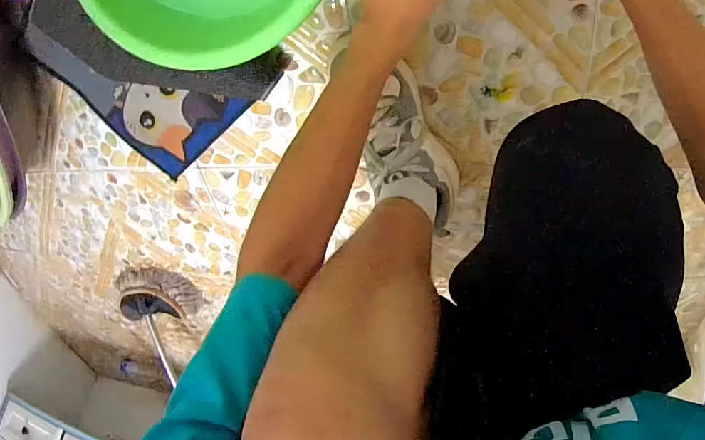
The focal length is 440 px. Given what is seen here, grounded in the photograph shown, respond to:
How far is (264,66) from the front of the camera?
0.556m

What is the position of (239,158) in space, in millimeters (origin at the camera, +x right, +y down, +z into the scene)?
(-182, -94, 678)

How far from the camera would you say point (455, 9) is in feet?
1.481

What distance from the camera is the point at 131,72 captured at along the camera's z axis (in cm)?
57.2

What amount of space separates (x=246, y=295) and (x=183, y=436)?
118 millimetres

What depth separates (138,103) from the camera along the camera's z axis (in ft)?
2.019

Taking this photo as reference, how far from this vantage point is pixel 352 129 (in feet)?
1.202

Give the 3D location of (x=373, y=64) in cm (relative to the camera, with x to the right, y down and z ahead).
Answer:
(1.5, -13.3, 35.9)

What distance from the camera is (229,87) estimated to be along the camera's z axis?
22.69 inches

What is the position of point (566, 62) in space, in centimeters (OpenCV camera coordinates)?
(26.2, -19.6, 46.9)

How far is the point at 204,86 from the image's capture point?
58.2 cm

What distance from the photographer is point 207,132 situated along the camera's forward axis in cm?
64.6

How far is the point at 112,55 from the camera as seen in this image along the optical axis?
0.553 meters
